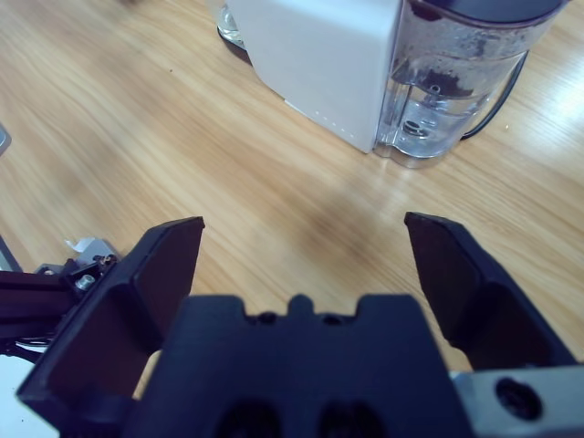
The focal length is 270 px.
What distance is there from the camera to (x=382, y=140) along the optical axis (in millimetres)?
271

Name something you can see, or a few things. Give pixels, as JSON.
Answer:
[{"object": "clear water tank", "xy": [461, 77]}]

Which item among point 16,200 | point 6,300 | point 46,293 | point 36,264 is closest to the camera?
point 6,300

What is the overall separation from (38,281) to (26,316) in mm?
32

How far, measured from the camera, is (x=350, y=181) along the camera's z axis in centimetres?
29.7

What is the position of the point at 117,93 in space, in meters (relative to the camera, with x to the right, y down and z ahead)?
(-0.258, -0.196, 0.379)

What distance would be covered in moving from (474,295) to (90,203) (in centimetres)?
41.9

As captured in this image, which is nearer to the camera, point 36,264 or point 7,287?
point 7,287

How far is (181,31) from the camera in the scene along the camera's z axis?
0.384 meters

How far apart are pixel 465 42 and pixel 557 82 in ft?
0.819

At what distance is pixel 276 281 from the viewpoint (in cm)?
28.6

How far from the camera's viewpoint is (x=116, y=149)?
0.357 meters

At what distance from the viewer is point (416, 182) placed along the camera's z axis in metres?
0.285

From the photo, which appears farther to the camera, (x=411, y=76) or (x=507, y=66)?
(x=411, y=76)

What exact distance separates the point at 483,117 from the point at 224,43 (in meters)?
0.336

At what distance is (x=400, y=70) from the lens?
7.28 inches

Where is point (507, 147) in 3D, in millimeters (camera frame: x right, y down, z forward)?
(215, -88, 278)

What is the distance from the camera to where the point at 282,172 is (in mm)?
312
